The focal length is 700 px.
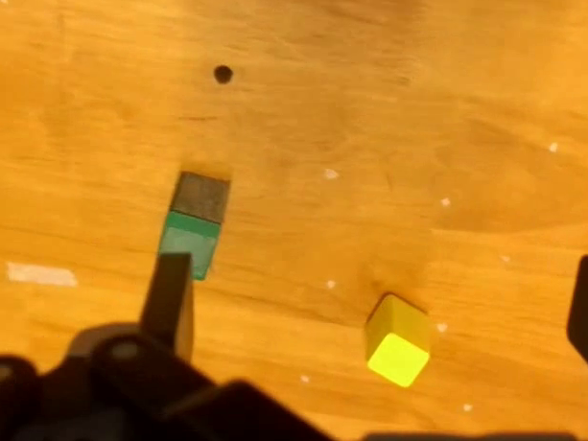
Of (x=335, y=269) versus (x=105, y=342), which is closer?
(x=105, y=342)

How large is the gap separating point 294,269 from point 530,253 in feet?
0.431

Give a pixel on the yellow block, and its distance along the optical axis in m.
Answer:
(397,342), 0.387 m

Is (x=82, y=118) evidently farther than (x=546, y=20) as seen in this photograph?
Yes

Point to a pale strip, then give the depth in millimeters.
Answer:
[40, 272], 415 millimeters

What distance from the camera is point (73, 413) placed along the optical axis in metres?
0.109

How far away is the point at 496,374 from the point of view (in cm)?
43.9

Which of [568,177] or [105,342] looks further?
[568,177]

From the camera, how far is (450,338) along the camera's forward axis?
1.400 feet

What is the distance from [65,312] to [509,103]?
11.16 inches

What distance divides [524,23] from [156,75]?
0.177 metres

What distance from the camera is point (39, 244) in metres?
0.405

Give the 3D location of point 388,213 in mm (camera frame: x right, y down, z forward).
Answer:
(51, -4, 385)

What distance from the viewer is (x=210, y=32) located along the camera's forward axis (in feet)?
1.109

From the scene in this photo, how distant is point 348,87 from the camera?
350 mm

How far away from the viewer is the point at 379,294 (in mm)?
413

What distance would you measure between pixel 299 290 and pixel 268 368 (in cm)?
6.5

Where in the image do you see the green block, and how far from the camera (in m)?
[195, 227], 0.355 m

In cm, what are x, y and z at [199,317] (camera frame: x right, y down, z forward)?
(-5.8, 5.9, 42.6)

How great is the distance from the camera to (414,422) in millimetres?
463
